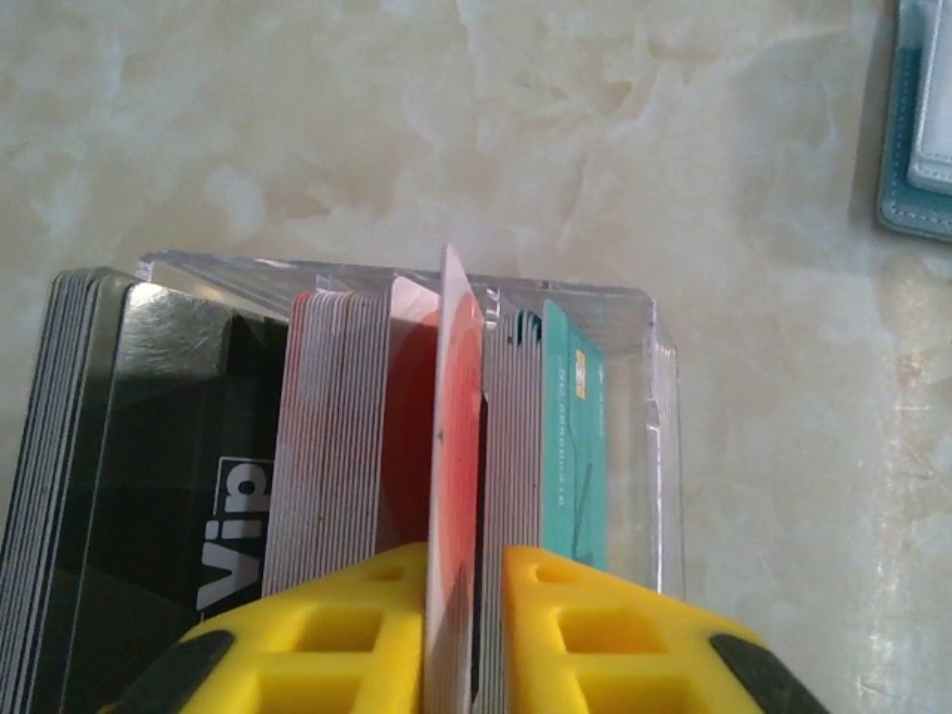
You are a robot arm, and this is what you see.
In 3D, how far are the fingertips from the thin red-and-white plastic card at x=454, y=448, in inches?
The separation between the fingertips and the thin red-and-white plastic card at x=454, y=448 measures 1.0 in.
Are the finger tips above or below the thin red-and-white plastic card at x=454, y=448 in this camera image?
The finger tips appear below the thin red-and-white plastic card at x=454, y=448 in the camera image.
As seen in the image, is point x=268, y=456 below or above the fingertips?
Point x=268, y=456 appears above the fingertips in the image.
